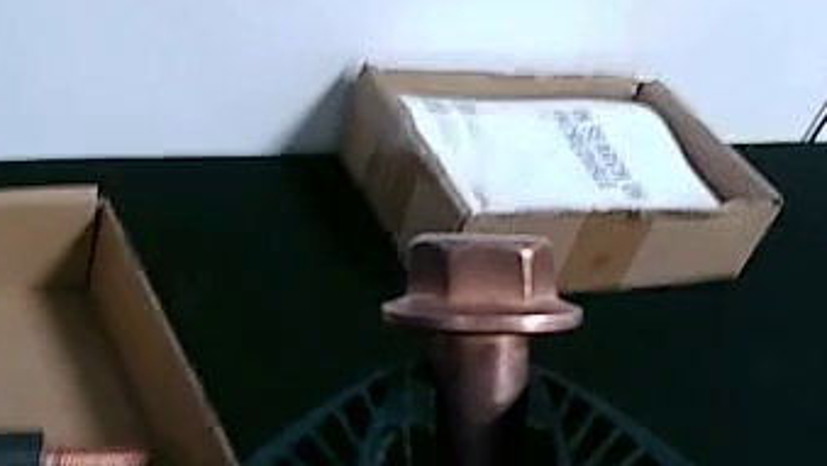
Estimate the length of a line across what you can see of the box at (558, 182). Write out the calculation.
Physical span ≈ 20.0 cm
Edge pixels: (353, 174), (775, 191)
Span in pixels = sqrt((775 - 353)^2 + (191 - 174)^2) = 422 px
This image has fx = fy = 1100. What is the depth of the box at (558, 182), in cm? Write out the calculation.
Depth = focal length * physical span / span in pixels = 1100 * 20.0 / 422 = 52.1 cm
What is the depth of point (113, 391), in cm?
34.1
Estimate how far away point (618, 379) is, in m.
0.460
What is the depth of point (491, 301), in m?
0.121
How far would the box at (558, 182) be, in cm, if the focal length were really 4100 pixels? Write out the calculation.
Depth = focal length * physical span / span in pixels = 4100 * 20.0 / 422 = 194.3 cm
